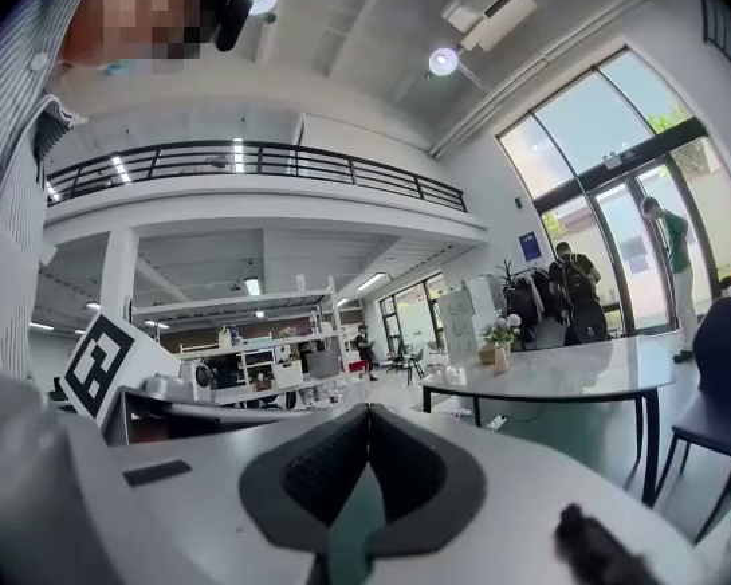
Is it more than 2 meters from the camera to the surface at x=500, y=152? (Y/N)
Y

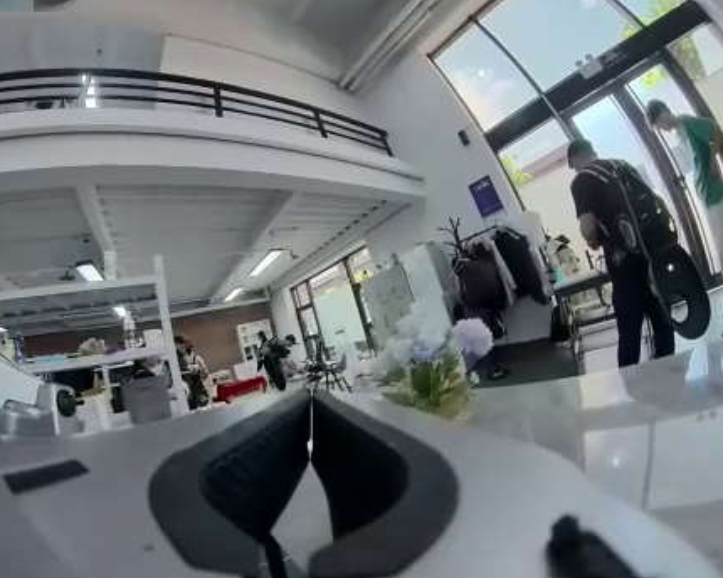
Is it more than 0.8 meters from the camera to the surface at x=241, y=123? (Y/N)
Y

